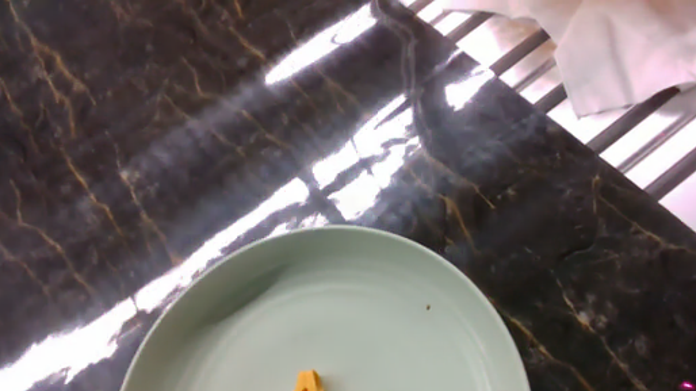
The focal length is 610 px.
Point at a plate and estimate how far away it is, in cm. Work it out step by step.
Pixel: (333, 299)
Edges: (130, 366), (504, 325)
Size in the image = sqrt((504 - 130)**2 + (366 - 325)**2) = 376 px
Physical size ~ 17.9 cm
Distance = focal length * physical size / size in the image = 610 * 17.9 / 376 = 29.0 cm
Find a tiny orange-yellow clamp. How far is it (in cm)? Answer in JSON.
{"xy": [309, 384], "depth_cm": 29.3}
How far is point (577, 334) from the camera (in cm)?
29.4
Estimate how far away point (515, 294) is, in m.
0.308
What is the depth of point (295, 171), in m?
0.364
